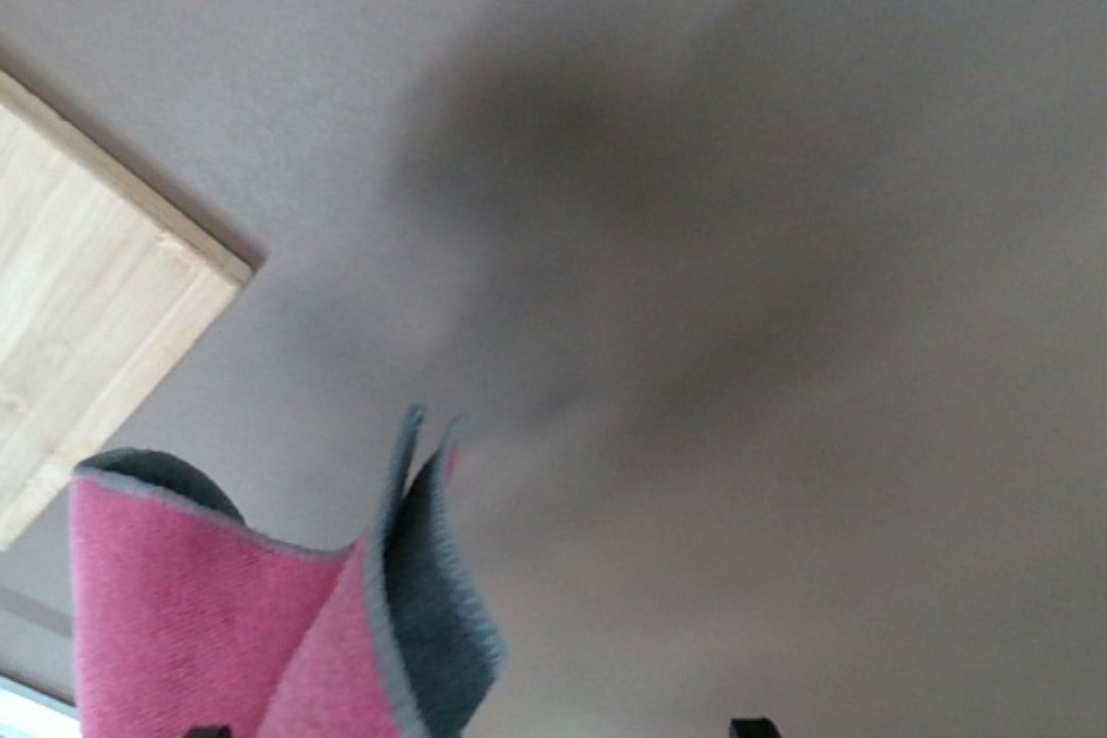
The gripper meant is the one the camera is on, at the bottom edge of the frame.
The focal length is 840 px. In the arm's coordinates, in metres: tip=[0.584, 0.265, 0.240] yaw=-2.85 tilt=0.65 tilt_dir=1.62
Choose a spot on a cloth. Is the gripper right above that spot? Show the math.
Cloth: pixel (346, 663)
Spot straight below the gripper: (612, 179)
Offset right in the picture ≈ -0.039 m
Offset up in the picture ≈ -0.019 m
Picture right, in the arm's axes = (cos(yaw), sin(yaw)) = (cos(-2.85), sin(-2.85)) = (-0.958, -0.287)
Picture up, in the arm's axes = (-sin(yaw), cos(yaw)) = (0.287, -0.958)
Move = offset right × picture right + offset up × picture up = -0.039 × (-0.958, -0.287) + (-0.019) × (0.287, -0.958) = (0.032, 0.029) m
Target = tip + move = (0.584, 0.265) + (0.032, 0.029) = (0.616, 0.294) m
Length of the move = √(0.032² + 0.029²) = 0.043 m
Lined up (within 0.02 m)? 0.043 ≥ 0.02, so no
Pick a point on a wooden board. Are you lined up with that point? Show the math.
Wooden board: pixel (55, 285)
Spot straight below the gripper: (612, 179)
Offset right in the picture ≈ -0.264 m
Offset up in the picture ≈ -0.066 m
Picture right, in the arm's axes = (cos(yaw), sin(yaw)) = (cos(-2.85), sin(-2.85)) = (-0.958, -0.287)
Picture up, in the arm's axes = (-sin(yaw), cos(yaw)) = (0.287, -0.958)
Move = offset right × picture right + offset up × picture up = -0.264 × (-0.958, -0.287) + (-0.066) × (0.287, -0.958) = (0.234, 0.139) m
Target = tip + move = (0.584, 0.265) + (0.234, 0.139) = (0.818, 0.404) m
Length of the move = √(0.234² + 0.139²) = 0.272 m
Lined up (within 0.02 m)? 0.272 ≥ 0.02, so no
